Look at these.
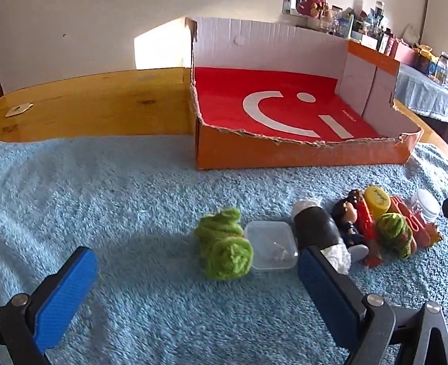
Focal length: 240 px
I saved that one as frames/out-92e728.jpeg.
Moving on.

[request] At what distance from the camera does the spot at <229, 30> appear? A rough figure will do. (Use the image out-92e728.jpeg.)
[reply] 0.31 meters.
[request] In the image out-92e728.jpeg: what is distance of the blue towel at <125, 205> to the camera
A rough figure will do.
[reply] 0.18 meters.
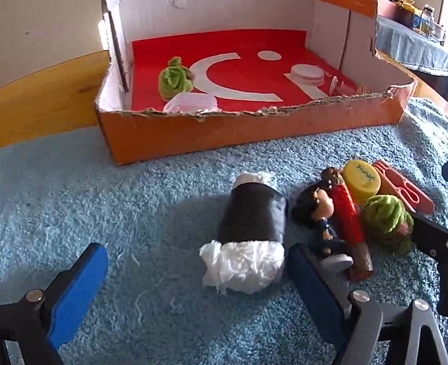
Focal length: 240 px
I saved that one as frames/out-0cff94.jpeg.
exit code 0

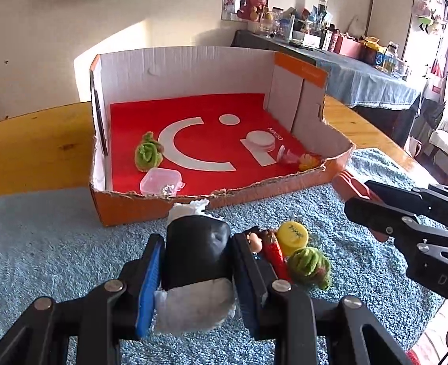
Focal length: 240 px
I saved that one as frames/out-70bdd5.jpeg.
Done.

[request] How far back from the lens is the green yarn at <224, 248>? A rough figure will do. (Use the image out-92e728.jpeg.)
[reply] 0.13 meters.
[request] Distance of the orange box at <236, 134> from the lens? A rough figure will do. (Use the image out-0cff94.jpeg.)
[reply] 0.16 meters.
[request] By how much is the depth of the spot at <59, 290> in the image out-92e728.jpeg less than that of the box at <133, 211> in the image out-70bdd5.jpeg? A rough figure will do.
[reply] 0.12 meters.
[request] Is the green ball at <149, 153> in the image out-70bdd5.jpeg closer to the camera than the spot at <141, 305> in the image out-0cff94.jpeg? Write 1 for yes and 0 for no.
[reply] 0
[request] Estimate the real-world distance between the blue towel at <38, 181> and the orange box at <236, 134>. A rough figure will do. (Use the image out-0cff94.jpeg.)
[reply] 0.15 meters.
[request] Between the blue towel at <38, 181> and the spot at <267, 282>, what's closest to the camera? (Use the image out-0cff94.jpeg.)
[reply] The spot at <267, 282>.
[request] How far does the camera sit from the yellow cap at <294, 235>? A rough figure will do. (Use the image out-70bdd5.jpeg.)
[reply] 0.21 meters.
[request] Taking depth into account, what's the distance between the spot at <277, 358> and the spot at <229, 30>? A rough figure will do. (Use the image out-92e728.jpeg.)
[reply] 0.38 meters.
